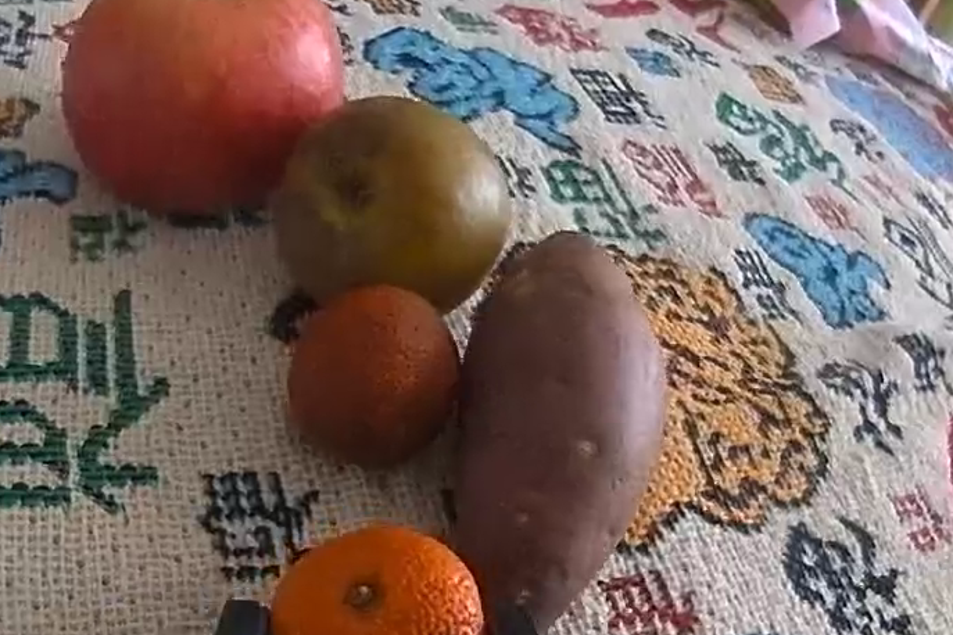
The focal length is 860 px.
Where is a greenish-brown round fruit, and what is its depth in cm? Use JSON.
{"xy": [393, 194], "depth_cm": 15.5}
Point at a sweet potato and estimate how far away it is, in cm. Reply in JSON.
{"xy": [562, 383], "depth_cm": 13.7}
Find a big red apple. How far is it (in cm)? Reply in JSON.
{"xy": [200, 64], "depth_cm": 16.0}
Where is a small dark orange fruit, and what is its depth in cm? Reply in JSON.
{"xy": [378, 614], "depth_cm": 11.0}
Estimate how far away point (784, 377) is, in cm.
20.4
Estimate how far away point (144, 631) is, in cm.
12.9
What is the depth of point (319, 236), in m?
0.162
